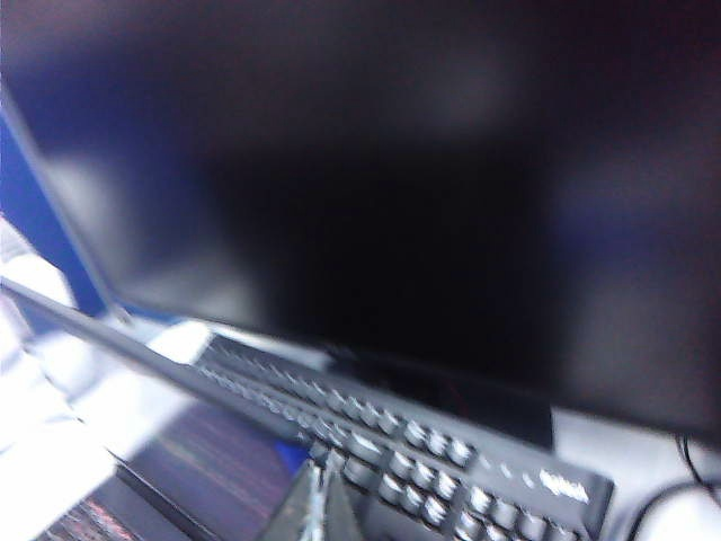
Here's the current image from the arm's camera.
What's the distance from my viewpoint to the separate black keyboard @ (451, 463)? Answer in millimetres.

384 mm.

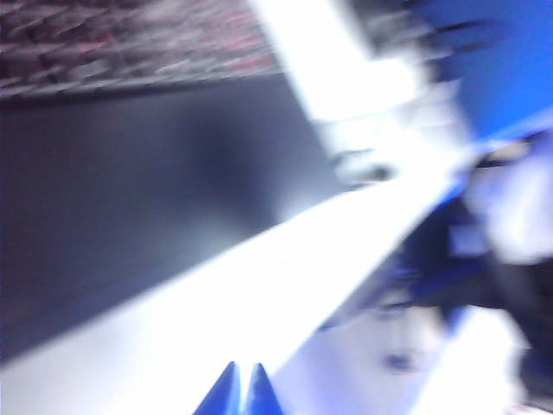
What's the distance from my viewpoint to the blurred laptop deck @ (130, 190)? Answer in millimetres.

168 mm.

